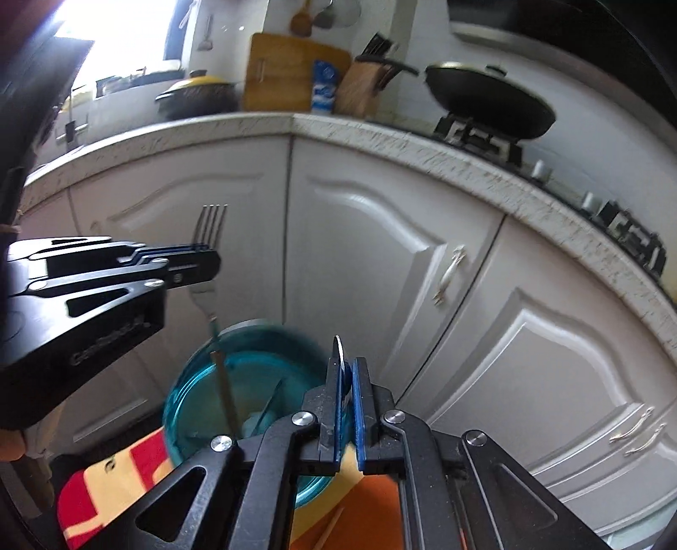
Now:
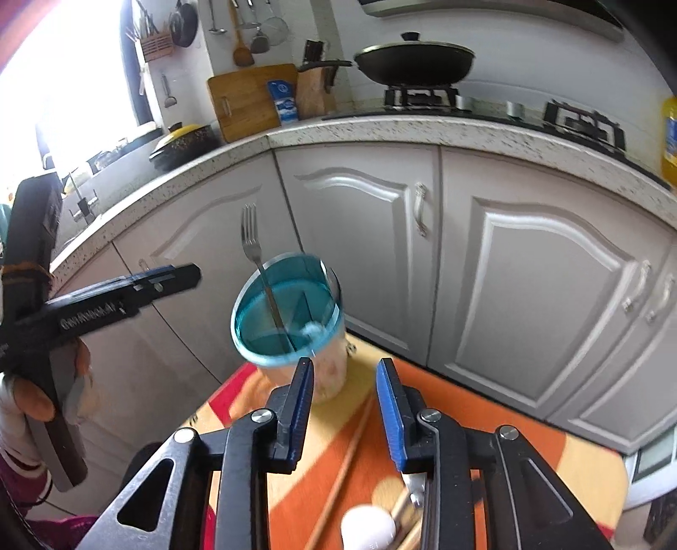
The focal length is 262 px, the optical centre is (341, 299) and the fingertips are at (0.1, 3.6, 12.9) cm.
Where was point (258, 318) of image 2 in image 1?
[202, 401]
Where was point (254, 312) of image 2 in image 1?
[198, 391]
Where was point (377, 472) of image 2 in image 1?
out of view
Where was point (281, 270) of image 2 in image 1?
[246, 337]
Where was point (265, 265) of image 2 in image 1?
[224, 332]
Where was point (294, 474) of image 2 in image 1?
out of view
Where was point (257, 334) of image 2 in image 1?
[198, 425]
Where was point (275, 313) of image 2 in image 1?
[226, 401]
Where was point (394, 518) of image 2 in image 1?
out of view
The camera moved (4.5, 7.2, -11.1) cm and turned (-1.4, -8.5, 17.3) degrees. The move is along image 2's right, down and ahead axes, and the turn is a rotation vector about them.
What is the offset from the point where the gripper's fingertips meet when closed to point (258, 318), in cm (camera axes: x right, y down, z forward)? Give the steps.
In image 1: (202, 401)
Lens distortion: too large to triangulate
Depth by eye ~ 29.0 cm
Right of the camera ~ -9.5 cm
Down from the camera ~ 2.1 cm
Offset = (right, down, depth) - fingertips = (-9.5, 2.1, 29.0) - (0.1, 3.6, 12.9) = (-9.6, -1.5, 16.1) cm
Would closing now pinch that exact spot? no
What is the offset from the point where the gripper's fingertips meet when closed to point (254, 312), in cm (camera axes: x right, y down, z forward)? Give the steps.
In image 1: (198, 391)
Lens distortion: too large to triangulate
Depth by eye ~ 28.7 cm
Right of the camera ~ -9.8 cm
Down from the camera ~ 1.4 cm
Offset = (right, down, depth) - fingertips = (-9.8, 1.4, 28.7) - (0.1, 3.6, 12.9) = (-9.9, -2.2, 15.8) cm
Would closing now pinch that exact spot? no
